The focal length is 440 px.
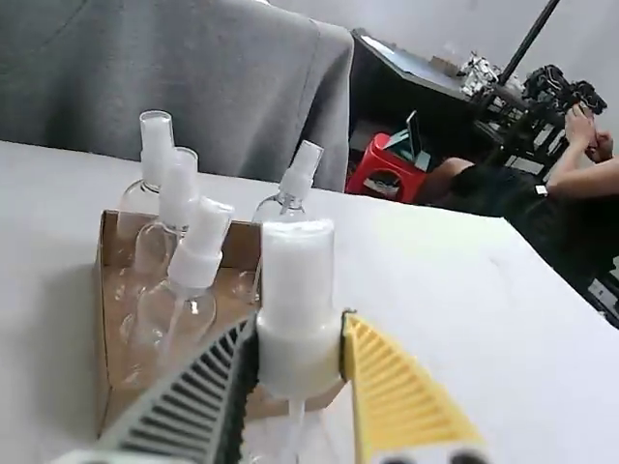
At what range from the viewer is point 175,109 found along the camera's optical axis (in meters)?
0.48

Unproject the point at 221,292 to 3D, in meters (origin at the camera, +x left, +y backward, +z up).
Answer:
(0.078, -0.380, -0.053)

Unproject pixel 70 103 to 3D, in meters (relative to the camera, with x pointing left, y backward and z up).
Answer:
(0.245, -0.445, 0.130)

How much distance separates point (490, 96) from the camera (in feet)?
5.84

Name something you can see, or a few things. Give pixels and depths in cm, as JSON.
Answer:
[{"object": "box", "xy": [100, 330], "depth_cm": 27.6}]

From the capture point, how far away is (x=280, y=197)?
1.104 ft

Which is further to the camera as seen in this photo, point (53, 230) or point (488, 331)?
point (488, 331)

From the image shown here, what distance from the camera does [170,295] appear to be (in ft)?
0.73

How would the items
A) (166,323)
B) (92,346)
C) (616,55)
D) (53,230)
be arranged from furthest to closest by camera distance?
(616,55), (53,230), (92,346), (166,323)

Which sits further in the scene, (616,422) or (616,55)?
(616,55)

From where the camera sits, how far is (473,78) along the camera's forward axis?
195.2 centimetres

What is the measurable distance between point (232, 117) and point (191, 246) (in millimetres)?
352

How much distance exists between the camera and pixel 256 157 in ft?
1.93

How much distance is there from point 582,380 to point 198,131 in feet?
1.69

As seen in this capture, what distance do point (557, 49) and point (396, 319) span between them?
2.39 m

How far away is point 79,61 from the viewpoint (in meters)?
0.42

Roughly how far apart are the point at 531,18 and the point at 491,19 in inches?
7.36

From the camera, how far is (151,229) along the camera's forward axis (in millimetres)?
268
